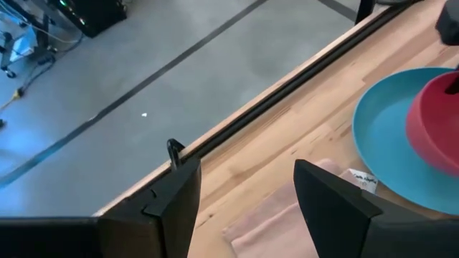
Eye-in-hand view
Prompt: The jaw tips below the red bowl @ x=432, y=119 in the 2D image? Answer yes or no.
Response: yes

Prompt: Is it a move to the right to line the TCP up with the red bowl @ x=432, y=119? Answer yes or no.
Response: yes

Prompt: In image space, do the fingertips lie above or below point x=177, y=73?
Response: below

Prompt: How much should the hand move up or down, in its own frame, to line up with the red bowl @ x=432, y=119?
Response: 4.9 cm down

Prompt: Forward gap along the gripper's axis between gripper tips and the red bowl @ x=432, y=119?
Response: about 24.6 cm

